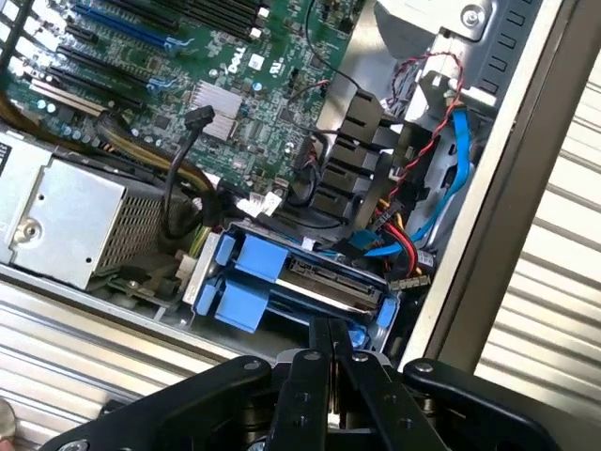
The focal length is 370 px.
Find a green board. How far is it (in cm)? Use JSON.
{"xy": [255, 160], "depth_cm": 35.9}
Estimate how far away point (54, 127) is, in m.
0.342
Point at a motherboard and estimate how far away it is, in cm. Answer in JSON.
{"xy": [155, 60], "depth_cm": 34.9}
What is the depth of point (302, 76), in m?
0.360
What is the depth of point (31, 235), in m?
0.205
